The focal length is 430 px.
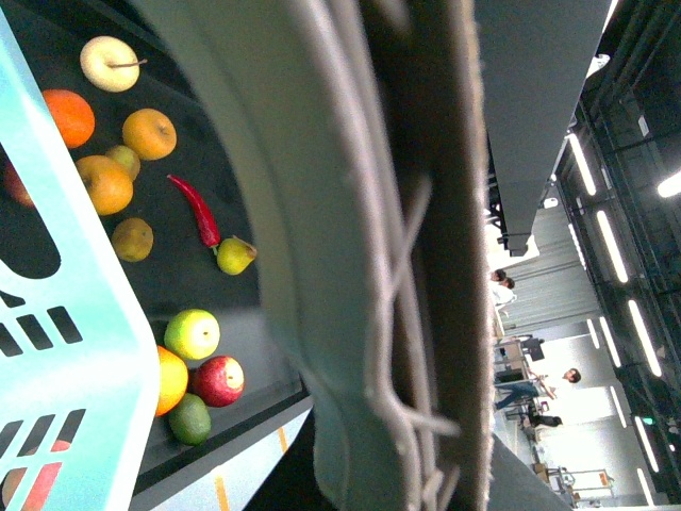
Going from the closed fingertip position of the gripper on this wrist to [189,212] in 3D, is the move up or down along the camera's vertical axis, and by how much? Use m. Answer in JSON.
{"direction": "up", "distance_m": 0.111}

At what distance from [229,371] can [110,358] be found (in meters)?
0.465

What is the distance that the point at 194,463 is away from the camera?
594mm

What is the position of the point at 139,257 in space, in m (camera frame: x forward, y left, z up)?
(0.612, 0.289, 0.006)

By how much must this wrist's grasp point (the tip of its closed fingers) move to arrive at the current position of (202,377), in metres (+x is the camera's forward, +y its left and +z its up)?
(0.547, 0.219, -0.157)

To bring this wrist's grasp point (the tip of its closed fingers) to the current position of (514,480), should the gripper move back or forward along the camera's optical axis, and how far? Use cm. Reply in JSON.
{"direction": "back", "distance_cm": 3.7}

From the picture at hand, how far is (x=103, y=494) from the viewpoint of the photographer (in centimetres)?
17.9

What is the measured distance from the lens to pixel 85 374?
22.0 centimetres

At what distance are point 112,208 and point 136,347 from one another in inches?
16.30

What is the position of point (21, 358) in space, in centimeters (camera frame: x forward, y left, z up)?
(22.9, 17.3, -5.3)

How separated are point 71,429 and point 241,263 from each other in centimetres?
61.9

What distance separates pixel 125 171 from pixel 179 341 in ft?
0.823

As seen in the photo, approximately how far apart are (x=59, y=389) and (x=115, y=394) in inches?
1.28

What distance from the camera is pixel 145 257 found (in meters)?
0.623

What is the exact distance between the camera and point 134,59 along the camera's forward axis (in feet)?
2.143

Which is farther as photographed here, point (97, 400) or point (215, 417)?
point (215, 417)

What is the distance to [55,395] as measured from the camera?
0.220 meters

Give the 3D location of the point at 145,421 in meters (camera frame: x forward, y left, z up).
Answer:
(0.214, 0.099, -0.081)

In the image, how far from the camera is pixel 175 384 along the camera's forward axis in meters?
0.552

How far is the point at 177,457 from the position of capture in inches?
23.58

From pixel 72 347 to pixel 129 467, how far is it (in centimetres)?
7.0

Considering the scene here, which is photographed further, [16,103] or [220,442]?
[220,442]

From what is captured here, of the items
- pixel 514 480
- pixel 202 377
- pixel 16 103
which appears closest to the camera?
pixel 514 480

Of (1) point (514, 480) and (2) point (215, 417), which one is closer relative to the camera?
(1) point (514, 480)

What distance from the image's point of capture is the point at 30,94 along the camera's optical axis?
0.637ft

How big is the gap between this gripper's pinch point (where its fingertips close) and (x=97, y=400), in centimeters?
18.1

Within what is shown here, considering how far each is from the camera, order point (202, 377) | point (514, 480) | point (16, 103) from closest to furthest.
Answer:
1. point (514, 480)
2. point (16, 103)
3. point (202, 377)
